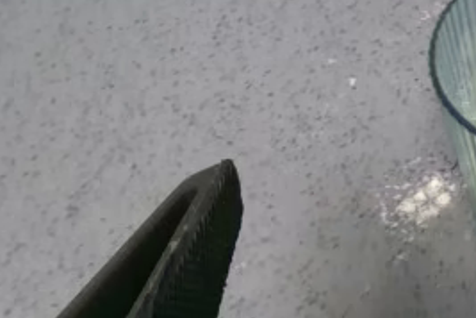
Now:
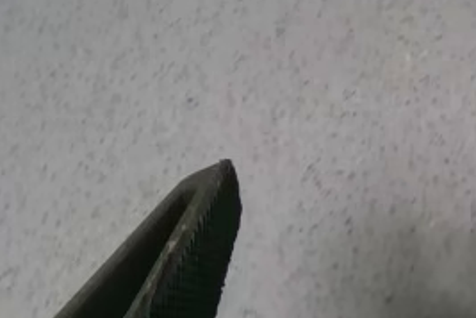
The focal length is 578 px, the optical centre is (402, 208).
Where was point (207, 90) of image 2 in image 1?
out of view
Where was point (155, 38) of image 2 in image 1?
out of view
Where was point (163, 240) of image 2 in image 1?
on the gripper
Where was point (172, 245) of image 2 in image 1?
on the gripper
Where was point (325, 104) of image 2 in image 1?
out of view
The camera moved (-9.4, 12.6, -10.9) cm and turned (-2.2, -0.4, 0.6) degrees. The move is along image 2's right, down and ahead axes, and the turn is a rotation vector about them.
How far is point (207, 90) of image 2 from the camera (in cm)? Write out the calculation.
Match in image 1: out of view, so can't triangulate
Depth: about 42.8 cm
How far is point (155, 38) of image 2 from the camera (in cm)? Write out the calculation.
Match in image 1: out of view, so can't triangulate
Depth: about 46.1 cm
